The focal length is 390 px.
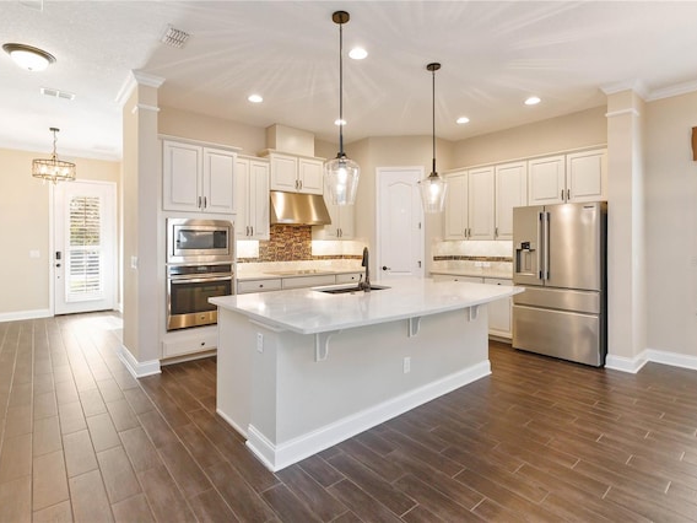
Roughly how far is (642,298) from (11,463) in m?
5.82

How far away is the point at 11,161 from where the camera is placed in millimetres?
6387

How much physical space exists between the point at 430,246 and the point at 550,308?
196cm

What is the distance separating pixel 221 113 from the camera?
4.98 metres

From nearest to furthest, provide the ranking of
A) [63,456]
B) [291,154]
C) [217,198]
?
[63,456] → [217,198] → [291,154]

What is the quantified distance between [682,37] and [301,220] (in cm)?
425

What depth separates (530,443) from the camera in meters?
2.67

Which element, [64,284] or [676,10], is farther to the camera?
[64,284]

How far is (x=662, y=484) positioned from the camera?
224 cm

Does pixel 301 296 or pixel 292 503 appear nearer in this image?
pixel 292 503

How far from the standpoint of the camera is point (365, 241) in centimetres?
628

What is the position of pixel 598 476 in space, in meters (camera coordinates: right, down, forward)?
(1.46, 1.26, 2.30)

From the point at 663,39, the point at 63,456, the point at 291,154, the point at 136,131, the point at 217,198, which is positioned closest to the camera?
the point at 63,456

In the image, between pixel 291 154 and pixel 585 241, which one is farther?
pixel 291 154

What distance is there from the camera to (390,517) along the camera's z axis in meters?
1.95

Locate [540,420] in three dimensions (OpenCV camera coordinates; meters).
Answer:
(1.48, 1.22, 3.02)

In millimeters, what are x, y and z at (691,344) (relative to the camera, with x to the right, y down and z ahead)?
(3707, 895, 4272)

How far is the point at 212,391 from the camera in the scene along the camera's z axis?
11.7 feet

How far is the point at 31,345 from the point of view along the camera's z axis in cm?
496

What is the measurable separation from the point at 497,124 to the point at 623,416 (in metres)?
4.04

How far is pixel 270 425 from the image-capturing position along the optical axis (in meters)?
2.42

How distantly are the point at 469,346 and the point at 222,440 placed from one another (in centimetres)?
243

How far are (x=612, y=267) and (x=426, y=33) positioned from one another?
3175 millimetres
